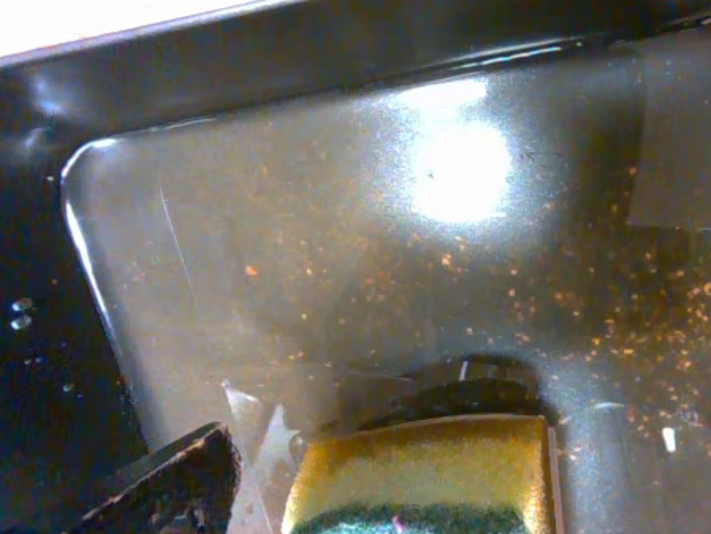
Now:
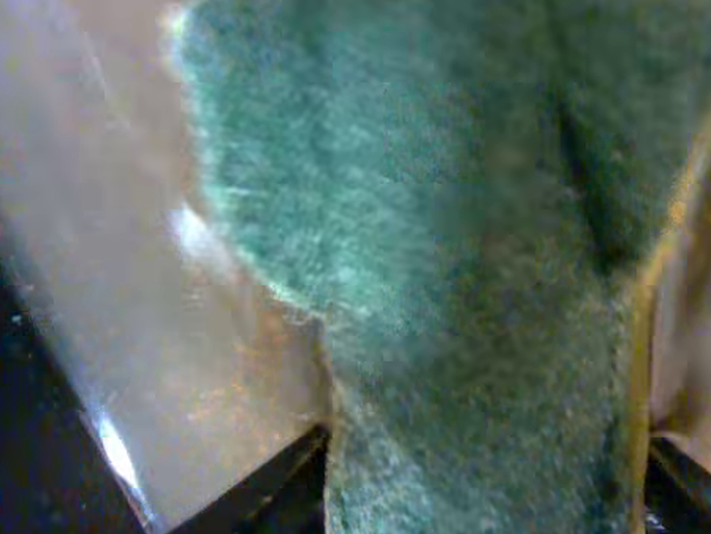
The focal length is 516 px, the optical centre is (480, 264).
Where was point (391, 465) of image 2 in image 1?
out of view
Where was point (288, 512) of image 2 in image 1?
on the gripper
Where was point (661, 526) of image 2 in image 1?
on the gripper
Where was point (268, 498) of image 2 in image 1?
on the gripper
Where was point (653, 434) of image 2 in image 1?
on the gripper
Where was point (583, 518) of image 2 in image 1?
out of view
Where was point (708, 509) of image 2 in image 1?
on the gripper
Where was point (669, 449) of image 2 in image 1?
on the gripper
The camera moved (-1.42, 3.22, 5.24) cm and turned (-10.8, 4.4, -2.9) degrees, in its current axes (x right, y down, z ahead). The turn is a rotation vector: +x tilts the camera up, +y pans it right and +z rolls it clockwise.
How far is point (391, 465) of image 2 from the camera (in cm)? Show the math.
Same point in image 1: out of view, so can't triangulate
Depth: about 8.2 cm
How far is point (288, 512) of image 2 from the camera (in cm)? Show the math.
Same point in image 1: it moves with the camera, so can't triangulate
Depth: about 7.3 cm
